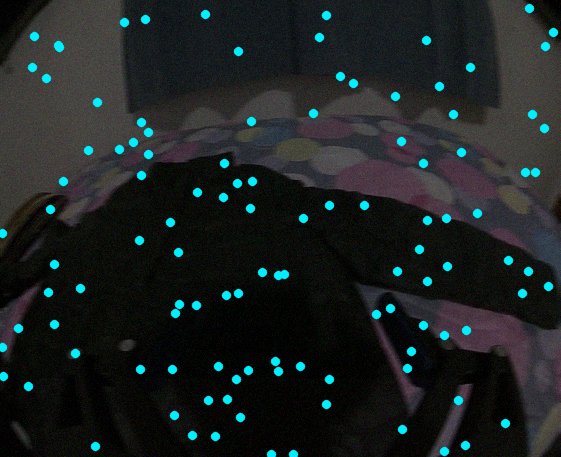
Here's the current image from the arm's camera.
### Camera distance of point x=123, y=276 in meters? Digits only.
0.228

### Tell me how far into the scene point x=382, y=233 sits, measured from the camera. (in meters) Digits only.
0.233

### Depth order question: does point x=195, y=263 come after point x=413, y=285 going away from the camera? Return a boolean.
true

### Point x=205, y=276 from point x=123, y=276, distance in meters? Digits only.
0.117

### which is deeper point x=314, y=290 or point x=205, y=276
point x=205, y=276

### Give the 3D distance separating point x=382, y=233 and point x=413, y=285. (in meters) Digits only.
0.071

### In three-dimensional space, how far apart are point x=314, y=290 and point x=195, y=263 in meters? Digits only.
0.139

